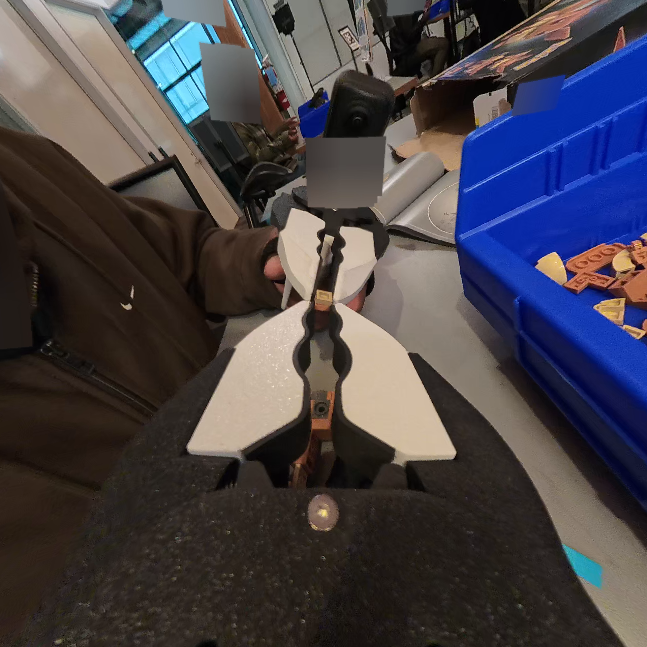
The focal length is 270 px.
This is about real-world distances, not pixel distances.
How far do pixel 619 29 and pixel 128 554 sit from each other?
567 mm

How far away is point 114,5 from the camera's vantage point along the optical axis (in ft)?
9.802

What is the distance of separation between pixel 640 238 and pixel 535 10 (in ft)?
7.236

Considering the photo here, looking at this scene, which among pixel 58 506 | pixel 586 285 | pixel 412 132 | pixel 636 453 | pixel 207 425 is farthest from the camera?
pixel 412 132

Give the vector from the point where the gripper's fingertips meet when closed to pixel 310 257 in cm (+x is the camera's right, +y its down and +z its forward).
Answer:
(-0.7, -2.9, 0.8)

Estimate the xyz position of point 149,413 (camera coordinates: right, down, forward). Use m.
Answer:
(-0.164, 0.085, 0.256)

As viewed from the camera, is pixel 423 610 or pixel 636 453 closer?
pixel 423 610

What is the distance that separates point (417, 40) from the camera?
3.187 m

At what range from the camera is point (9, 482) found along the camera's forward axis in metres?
0.174

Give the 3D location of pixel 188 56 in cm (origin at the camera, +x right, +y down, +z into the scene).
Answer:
(-198.1, -390.9, 397.4)

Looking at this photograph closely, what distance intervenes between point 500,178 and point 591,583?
0.190m

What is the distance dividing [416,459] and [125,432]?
0.268 metres

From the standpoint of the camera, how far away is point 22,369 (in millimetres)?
195

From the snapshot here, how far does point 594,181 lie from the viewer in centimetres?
15.3

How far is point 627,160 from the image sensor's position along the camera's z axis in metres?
0.148

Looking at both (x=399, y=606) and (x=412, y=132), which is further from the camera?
(x=412, y=132)

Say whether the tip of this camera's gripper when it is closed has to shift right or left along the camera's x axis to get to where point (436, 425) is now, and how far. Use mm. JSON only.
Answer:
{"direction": "right", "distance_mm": 30}

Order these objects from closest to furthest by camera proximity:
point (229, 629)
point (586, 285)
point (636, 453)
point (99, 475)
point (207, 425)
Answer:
point (229, 629) < point (207, 425) < point (636, 453) < point (586, 285) < point (99, 475)

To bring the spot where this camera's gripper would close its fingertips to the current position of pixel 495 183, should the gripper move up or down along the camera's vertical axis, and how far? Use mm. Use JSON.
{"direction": "up", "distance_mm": 69}

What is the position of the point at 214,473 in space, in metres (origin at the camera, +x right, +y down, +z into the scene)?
(-0.024, 0.033, 0.059)

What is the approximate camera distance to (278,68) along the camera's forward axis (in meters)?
4.933

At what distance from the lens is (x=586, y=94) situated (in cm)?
13.1

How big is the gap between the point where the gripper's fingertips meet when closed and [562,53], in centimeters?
43.1

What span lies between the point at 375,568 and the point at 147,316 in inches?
12.62

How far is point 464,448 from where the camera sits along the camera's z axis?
6.5 centimetres

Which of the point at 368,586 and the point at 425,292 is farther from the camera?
the point at 425,292

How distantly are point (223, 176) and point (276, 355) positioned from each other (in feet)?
15.857
